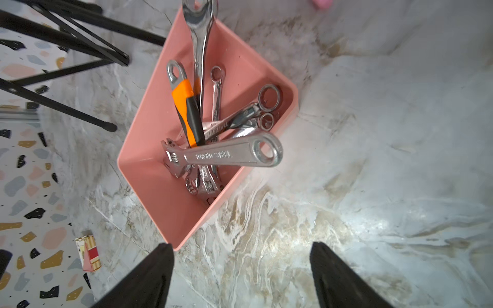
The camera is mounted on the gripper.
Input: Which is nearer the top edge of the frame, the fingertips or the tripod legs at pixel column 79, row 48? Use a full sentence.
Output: The tripod legs at pixel column 79, row 48 is closer to the top edge than the fingertips.
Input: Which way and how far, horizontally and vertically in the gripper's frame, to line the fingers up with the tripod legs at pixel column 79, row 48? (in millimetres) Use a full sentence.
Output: In gripper coordinates, pointing the fingers straight at the tripod legs at pixel column 79, row 48 calls for a shift of 263 millimetres left and 105 millimetres up.
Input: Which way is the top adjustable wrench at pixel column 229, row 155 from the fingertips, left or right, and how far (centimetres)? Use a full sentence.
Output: Seen from the wrist camera, the top adjustable wrench at pixel column 229, row 155 is offset from the fingertips by 1.3 centimetres left.
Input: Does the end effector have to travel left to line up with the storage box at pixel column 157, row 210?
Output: Yes.
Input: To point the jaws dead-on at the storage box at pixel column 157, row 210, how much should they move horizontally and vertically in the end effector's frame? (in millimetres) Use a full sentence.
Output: To line the gripper up with the storage box at pixel column 157, row 210 in its own frame, it should move 121 millimetres left and 86 millimetres down.
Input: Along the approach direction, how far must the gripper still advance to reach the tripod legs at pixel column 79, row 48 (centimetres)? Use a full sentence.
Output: Only counting the approach direction, the tripod legs at pixel column 79, row 48 is forward of the fingertip plane by 25.0 centimetres.
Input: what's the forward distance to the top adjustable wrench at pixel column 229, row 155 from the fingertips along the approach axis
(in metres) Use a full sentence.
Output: The remaining forward travel before the fingers are even with the top adjustable wrench at pixel column 229, row 155 is 0.081 metres.
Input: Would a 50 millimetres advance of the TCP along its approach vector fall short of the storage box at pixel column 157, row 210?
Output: Yes.
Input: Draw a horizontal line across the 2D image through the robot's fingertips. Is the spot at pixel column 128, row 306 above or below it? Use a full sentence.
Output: In the 2D image, the spot at pixel column 128, row 306 is below the robot's fingertips.
